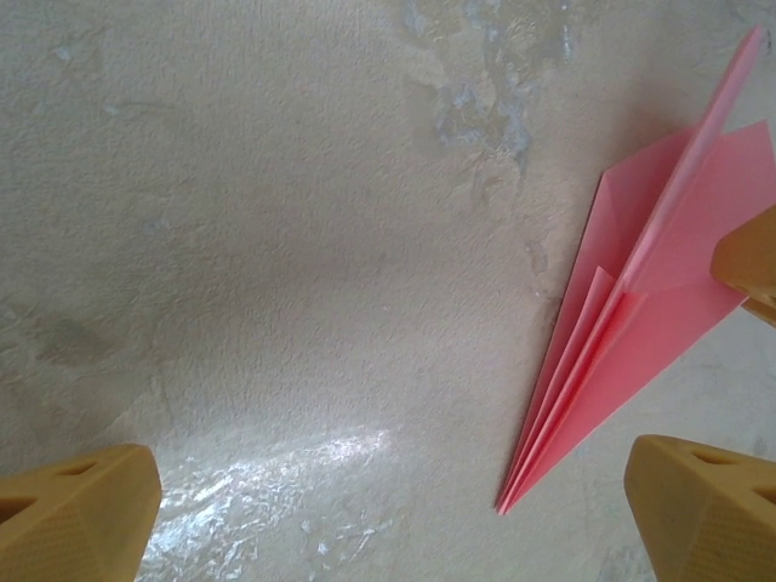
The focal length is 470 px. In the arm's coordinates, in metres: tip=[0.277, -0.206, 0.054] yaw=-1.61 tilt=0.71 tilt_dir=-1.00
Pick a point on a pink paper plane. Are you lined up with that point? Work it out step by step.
Pink paper plane: pixel (643, 300)
Going straight down, the gripper lands at: (303, 408)
Gap right in the image ≈ 0.149 m
Gap up in the image ≈ 0.022 m
Image right, in the arm's axes = (cos(yaw), sin(yaw)) = (cos(-1.61), sin(-1.61)) = (-0.039, -0.999)
Image up, in the arm's axes = (-sin(yaw), cos(yaw)) = (0.999, -0.039)
Move = gap right × image right + gap up × image up = 0.149 × (-0.039, -0.999) + 0.022 × (0.999, -0.039) = (0.016, -0.150) m
Target = tip + move = (0.277, -0.206) + (0.016, -0.150) = (0.293, -0.356) m
Distance to move = √(0.016² + (-0.150)²) = 0.151 m
Lined up (within 0.02 m)? 0.151 ≥ 0.02, so no
